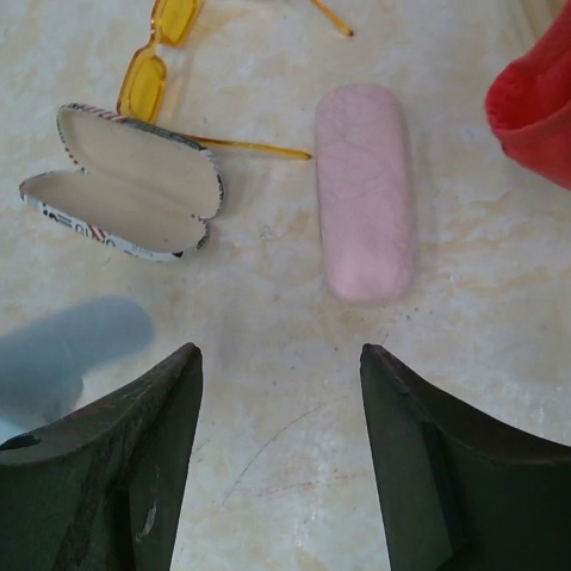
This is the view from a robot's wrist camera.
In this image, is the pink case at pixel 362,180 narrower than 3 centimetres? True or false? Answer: false
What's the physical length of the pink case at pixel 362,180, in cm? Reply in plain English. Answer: 15.4 centimetres end to end.
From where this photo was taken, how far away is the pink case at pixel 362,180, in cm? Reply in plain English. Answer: Looks like 30.8 centimetres.
